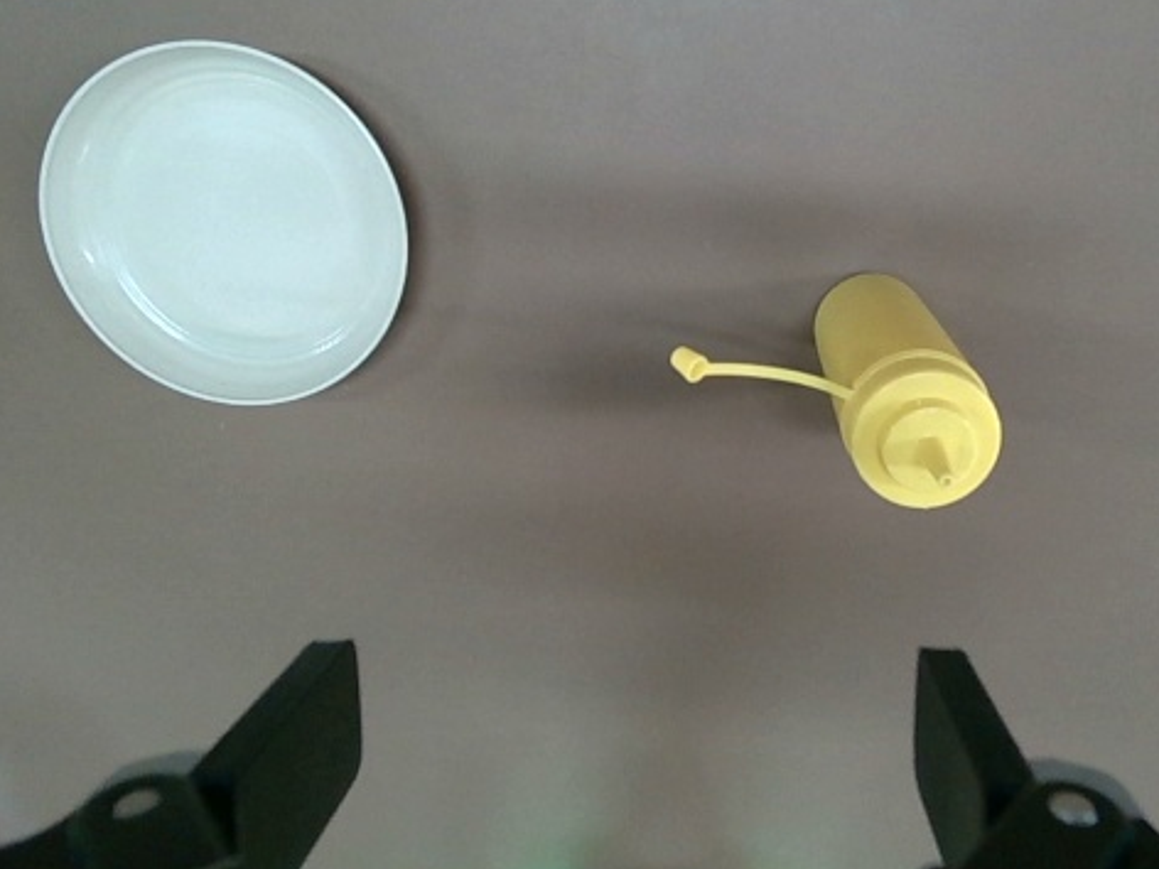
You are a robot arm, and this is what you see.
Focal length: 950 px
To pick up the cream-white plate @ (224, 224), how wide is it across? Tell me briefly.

Looks like 19.7 centimeters.

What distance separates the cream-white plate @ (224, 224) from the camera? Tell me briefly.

Roughly 52.9 centimeters from the viewpoint.

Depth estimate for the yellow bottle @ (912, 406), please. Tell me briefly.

Looks like 37.9 centimeters.

